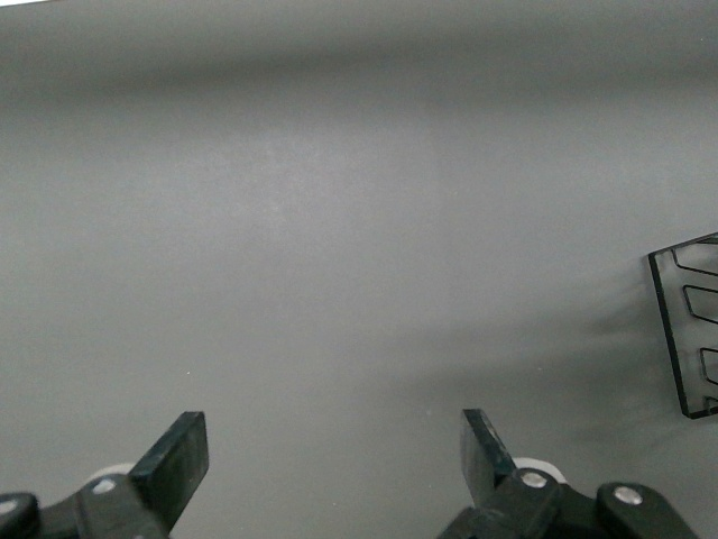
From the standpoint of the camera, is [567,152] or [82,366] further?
[82,366]

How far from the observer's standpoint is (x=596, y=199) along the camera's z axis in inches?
21.78

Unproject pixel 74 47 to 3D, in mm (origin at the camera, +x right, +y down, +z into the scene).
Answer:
(-370, -291, 554)

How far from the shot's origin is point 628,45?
0.54 meters

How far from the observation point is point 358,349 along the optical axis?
0.58 metres

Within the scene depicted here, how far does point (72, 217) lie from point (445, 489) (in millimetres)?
620

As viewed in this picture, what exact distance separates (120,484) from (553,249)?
1.816 ft

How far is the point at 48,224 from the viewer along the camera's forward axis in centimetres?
57.4

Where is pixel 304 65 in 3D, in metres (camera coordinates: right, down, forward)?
(-0.073, -0.265, 0.549)

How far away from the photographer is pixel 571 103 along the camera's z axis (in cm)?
54.5

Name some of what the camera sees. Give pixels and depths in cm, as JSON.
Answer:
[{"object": "holder", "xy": [668, 337], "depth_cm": 56.3}]

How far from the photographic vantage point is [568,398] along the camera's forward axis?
0.57 metres

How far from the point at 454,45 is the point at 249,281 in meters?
0.40

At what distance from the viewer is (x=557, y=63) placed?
541 mm

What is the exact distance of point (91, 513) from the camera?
0.312 ft

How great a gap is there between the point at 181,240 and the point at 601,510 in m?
0.57
